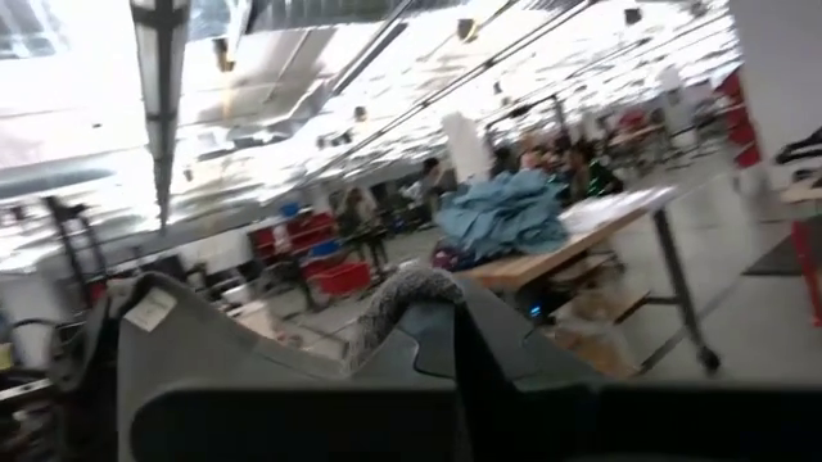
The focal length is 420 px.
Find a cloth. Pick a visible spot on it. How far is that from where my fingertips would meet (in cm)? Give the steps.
Where the fingertips would meet: at (449, 301), depth: about 10.9 cm
Cloth: at (497, 220), depth: about 179.5 cm
Forward = object depth - fingertip depth = 179.5 - 10.9 = 168.6 cm
Right of the fingertips: about 37.1 cm
Down from the fingertips: about -6.4 cm
Total distance = sqrt(forward^2 + right^2 + down^2) = sqrt(168.6^2 + 37.1^2 + (-6.4)^2) = 172.8 cm
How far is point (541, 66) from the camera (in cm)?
512.8
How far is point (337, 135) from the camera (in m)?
5.43
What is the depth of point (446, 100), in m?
5.28
